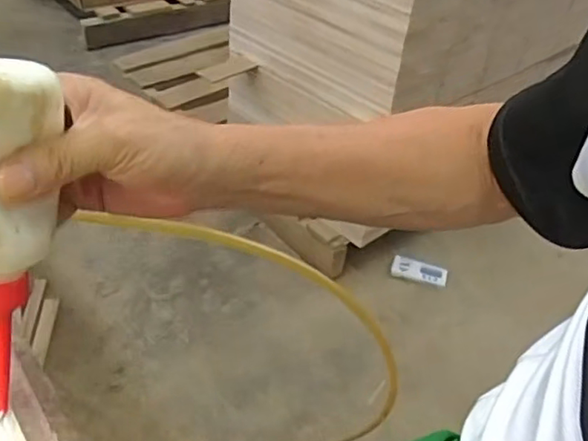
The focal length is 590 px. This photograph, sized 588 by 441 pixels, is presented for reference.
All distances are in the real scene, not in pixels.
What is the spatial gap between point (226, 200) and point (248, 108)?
3.446ft

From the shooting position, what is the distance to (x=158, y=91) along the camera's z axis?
179.9cm

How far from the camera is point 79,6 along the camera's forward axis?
2194mm

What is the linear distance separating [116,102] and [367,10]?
0.836 meters

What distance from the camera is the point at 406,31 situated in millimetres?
997

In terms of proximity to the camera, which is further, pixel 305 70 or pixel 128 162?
pixel 305 70

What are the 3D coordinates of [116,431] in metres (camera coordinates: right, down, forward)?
(-0.311, 0.369, 1.011)

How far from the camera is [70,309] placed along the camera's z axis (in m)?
1.217

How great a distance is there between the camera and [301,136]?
1.136 ft

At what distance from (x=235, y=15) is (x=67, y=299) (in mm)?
713

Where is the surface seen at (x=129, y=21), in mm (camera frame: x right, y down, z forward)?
(-636, -766, 2283)

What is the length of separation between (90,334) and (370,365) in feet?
1.833

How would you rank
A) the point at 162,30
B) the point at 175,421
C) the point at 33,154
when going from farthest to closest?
1. the point at 162,30
2. the point at 175,421
3. the point at 33,154

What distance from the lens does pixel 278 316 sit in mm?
1260

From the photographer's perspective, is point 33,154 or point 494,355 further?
point 494,355

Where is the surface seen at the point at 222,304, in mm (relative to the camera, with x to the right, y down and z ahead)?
(-158, 186, 1289)

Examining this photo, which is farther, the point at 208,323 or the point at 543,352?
the point at 208,323

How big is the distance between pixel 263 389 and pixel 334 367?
0.489ft

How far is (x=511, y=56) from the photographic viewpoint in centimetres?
132.7

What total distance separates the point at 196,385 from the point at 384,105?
2.087 feet

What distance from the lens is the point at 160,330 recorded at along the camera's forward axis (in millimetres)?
1187

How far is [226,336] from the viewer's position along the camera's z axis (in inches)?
47.90

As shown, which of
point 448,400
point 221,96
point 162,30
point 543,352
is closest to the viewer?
point 543,352
